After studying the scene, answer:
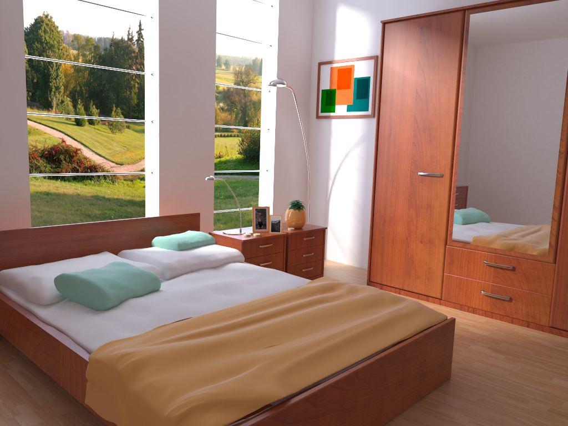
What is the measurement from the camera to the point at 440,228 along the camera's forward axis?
11.1 ft

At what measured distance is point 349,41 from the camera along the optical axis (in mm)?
4346

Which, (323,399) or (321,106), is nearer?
(323,399)

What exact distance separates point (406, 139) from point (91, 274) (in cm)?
230

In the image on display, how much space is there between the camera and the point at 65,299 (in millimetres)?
2317

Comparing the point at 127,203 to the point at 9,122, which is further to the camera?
the point at 127,203

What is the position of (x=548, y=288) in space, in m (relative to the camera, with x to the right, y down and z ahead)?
(1.59, 0.45, 2.95)

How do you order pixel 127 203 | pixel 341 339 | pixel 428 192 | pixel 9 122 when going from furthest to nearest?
pixel 127 203 > pixel 428 192 > pixel 9 122 > pixel 341 339

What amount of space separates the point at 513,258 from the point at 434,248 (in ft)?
1.72

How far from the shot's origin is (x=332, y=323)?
6.88ft

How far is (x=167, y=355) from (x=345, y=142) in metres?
3.14

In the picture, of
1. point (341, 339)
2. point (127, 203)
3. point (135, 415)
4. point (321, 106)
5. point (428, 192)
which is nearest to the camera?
point (135, 415)

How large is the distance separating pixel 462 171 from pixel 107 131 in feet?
12.6

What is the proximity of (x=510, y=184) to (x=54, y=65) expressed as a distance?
173 inches

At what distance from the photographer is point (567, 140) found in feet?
9.25

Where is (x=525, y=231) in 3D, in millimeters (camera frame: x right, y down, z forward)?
(1473, 110, 3007)

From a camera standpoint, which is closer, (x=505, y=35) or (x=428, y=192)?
(x=505, y=35)

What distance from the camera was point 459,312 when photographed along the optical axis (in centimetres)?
329

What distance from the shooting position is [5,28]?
277cm

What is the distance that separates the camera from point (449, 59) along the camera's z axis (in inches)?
128

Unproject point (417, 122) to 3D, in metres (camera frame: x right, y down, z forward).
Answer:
(0.94, -0.63, 3.45)

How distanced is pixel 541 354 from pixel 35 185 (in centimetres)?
466

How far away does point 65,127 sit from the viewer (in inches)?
201
